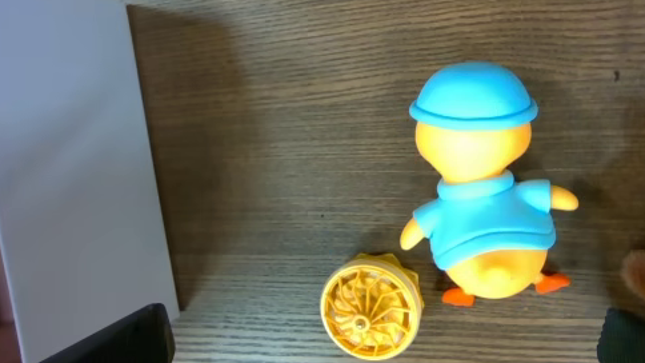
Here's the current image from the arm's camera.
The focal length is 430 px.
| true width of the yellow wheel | 0.051 m. |
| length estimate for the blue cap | 0.045 m. |
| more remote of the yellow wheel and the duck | The yellow wheel. |
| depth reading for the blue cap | 0.173 m. |
